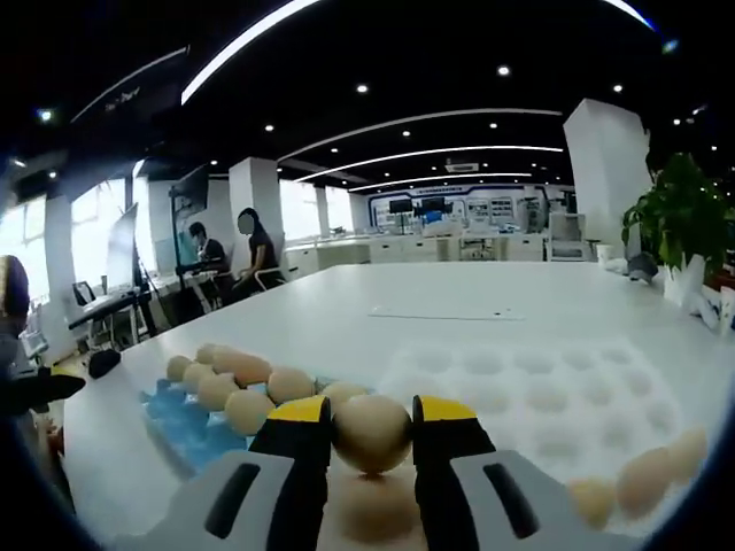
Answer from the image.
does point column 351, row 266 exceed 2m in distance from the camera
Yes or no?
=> no
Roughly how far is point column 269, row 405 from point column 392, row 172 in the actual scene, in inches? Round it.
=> 247in
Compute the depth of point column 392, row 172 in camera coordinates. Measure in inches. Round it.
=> 223in
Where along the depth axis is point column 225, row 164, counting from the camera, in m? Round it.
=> 3.88m
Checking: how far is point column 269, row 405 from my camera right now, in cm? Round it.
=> 15cm
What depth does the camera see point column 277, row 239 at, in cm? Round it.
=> 232cm
